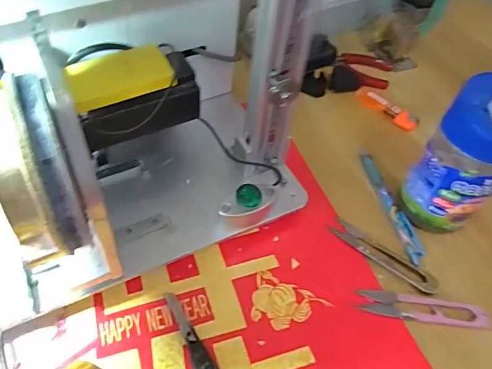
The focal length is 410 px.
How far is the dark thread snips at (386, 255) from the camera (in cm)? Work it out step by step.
Opposite edges: (331, 225), (437, 292)
Physical size parallel to the image plane ≈ 11.6 cm
Size in pixels = √((437 − 331)² + (292 − 225)²) = 125 px
Distance from the camera = focal length × physical size ÷ size in pixels = 410 × 11.6 ÷ 125 = 38.0 cm
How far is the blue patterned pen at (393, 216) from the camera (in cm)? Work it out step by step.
Opposite edges: (364, 153), (421, 264)
Physical size parallel to the image plane ≈ 12.7 cm
Size in pixels = √((421 − 364)² + (264 − 153)²) = 125 px
Distance from the camera = focal length × physical size ÷ size in pixels = 410 × 12.7 ÷ 125 = 41.7 cm
